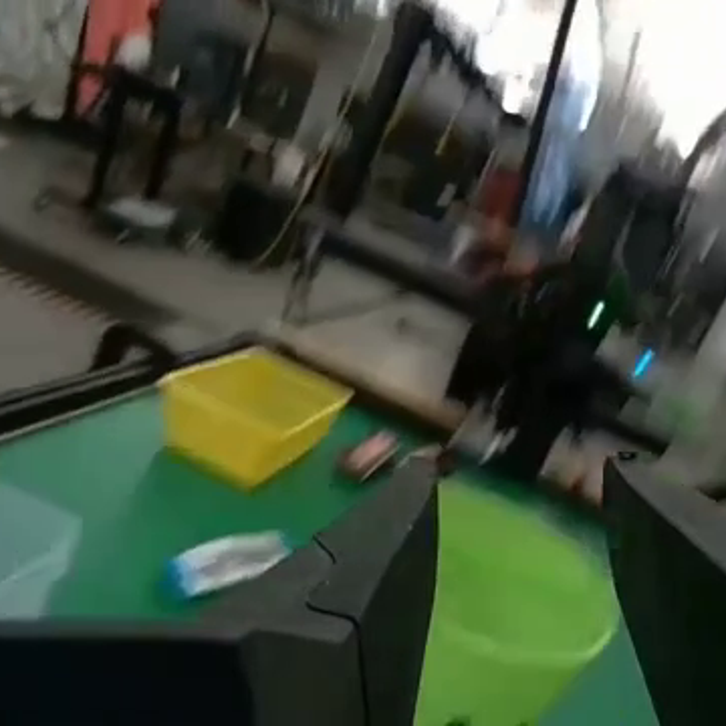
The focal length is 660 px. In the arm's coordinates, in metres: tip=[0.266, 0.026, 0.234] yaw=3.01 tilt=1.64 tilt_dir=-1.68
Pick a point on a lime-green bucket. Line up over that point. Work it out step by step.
Lime-green bucket: pixel (527, 614)
Going straight down, the gripper lands: below the image
Gap right in the image ≈ 0.105 m
Gap up in the image ≈ 0.246 m
Image right, in the arm's axes = (cos(yaw), sin(yaw)) = (cos(3.01), sin(3.01)) = (-0.991, 0.131)
Image up, in the arm's axes = (-sin(yaw), cos(yaw)) = (-0.131, -0.991)
Move = gap right × image right + gap up × image up = 0.105 × (-0.991, 0.131) + 0.246 × (-0.131, -0.991) = (-0.136, -0.230) m
Target = tip + move = (0.266, 0.026) + (-0.136, -0.230) = (0.130, -0.204) m
Distance to move = √((-0.136)² + (-0.230)²) = 0.267 m
Lined up to begin with (within 0.02 m)? 0.267 ≥ 0.02, so no
